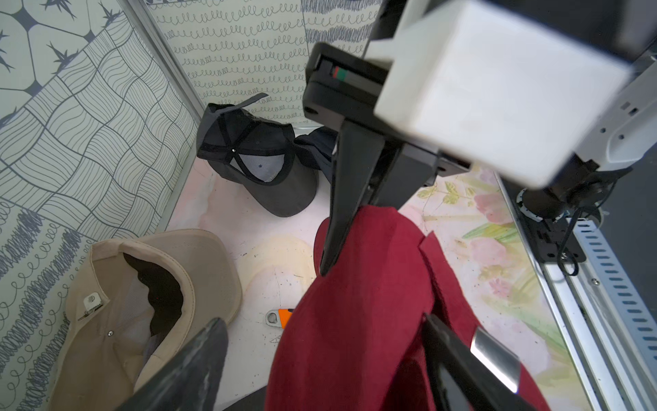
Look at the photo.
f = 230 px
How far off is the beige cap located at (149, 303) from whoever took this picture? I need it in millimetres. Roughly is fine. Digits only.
407

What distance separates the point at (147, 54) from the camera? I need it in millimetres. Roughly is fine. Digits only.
514

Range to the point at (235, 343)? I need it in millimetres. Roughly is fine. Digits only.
376

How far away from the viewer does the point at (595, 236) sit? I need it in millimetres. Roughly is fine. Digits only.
401

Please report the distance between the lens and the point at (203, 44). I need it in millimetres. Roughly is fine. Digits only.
529

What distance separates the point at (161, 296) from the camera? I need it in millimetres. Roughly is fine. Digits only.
399

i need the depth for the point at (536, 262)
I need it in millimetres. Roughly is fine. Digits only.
393

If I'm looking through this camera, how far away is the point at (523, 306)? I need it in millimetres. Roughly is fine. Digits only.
363

